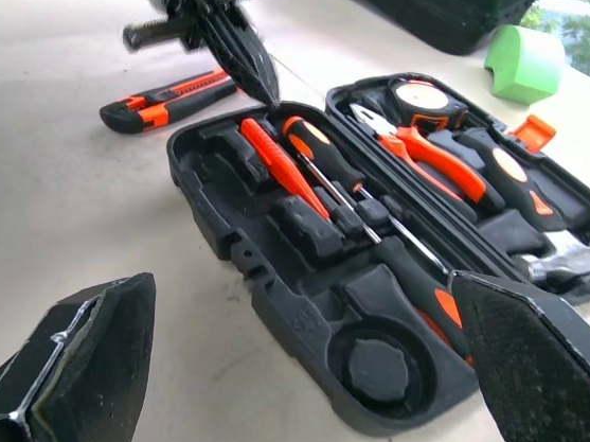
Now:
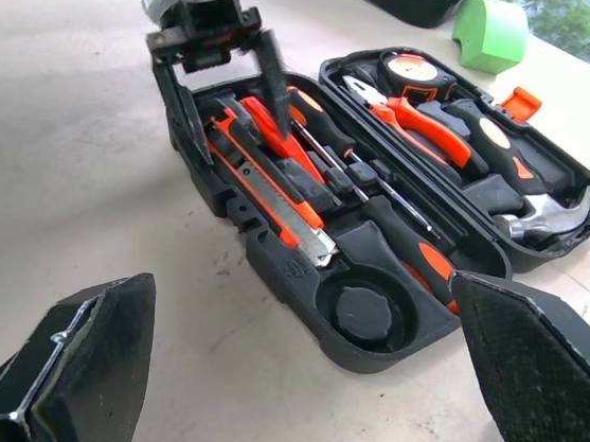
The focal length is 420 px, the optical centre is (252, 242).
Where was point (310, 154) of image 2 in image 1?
[318, 190]
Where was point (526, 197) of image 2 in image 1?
[546, 235]
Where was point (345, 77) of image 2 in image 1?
[352, 106]
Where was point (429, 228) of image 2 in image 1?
[445, 271]
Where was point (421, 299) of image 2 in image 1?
[439, 354]
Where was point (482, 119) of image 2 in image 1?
[495, 149]
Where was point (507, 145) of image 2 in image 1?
[524, 178]
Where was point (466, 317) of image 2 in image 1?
on the gripper
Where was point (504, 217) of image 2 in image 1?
[524, 258]
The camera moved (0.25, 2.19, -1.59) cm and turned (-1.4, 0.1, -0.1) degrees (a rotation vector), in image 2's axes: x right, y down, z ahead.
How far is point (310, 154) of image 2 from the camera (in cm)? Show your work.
Match in image 1: (318, 190)
Lens distortion: small
Corrected for the turn = (318, 190) rotated by (1.4, -0.1, 0.1) degrees = (318, 180)
Parallax in y = 180 - 154 = 26 px
Pixels from centre = 180 - 242 = -62 px
Depth = (focal length * move down - pixels from centre * move ahead) / parallax = (420 * 2.19 - (-62) * (-1.59)) / 26 = (919.8 - 98.58) / 26 = 821.22 / 26 = 31.6 cm
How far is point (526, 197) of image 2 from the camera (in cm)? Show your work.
Match in image 1: (546, 235)
Lens distortion: small
Corrected for the turn = (546, 235) rotated by (1.4, -0.1, 0.1) degrees = (545, 225)
Parallax in y = 225 - 197 = 28 px
Pixels from centre = 225 - 242 = -17 px
Depth = (focal length * move down - pixels from centre * move ahead) / parallax = (420 * 2.19 - (-17) * (-1.59)) / 28 = (919.8 - 27.03) / 28 = 892.77 / 28 = 31.9 cm
